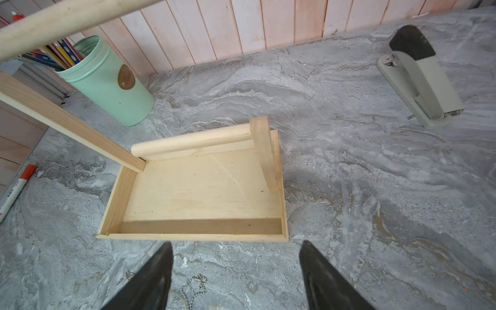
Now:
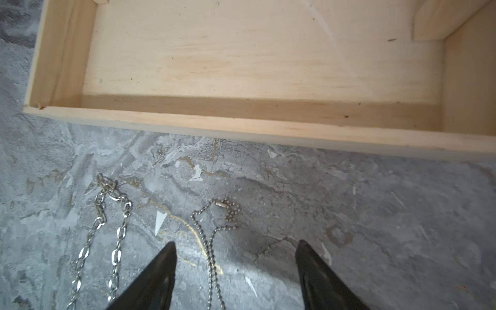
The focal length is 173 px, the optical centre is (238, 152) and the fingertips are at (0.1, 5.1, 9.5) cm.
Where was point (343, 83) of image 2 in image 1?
[247, 210]
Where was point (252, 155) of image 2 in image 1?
[211, 248]
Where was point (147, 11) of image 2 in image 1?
[162, 176]
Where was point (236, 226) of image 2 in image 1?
[204, 292]
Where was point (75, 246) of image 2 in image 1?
out of view
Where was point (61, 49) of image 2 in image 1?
[118, 199]
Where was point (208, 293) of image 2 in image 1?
out of view
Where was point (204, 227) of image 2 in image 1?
[188, 295]
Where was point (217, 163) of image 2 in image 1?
[195, 255]
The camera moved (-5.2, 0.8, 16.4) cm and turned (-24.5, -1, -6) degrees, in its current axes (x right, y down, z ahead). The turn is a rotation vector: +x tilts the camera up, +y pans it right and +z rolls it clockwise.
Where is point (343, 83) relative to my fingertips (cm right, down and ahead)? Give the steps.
Match in image 1: (247, 210)
Lens distortion: small
Without the rotation = (247, 210) rotated by (24.5, 1, 6) degrees = (248, 135)
Shift in x = 248 − 343 = -95 px
Pixels from centre = 248 − 238 = 10 px
Depth = (focal length × move right − pixels from centre × move ahead) ÷ shift = (173 × (-5.2) − 10 × 16.4) ÷ (-95) = (-899.6 − 164) ÷ (-95) = -1063.6 ÷ (-95) = 11.2 cm
Right of the camera ≈ 6.8 cm
Down from the camera ≈ -4.2 cm
From the fingertips = (right, down, depth) − fingertips = (6.8, -4.2, 11.2) − (0.1, 5.1, 9.5) = (6.7, -9.3, 1.7) cm
Between the fingers? no
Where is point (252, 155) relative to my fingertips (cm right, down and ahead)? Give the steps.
Match in image 1: (211, 248)
Lens distortion: small, but non-square pixels can throw off triangulation
Depth by eye ≈ 12.8 cm
Right of the camera = (x − centre x) × depth ÷ focal length = (252 − 238) × 12.8 ÷ 173 = 1.0 cm
Down from the camera = (y − centre y) × depth ÷ focal length = (155 − 152) × 12.8 ÷ 173 = 0.2 cm
From the fingertips = (right, down, depth) − fingertips = (1.0, 0.2, 12.8) − (0.1, 5.1, 9.5) = (0.9, -4.9, 3.3) cm
Between the fingers? no
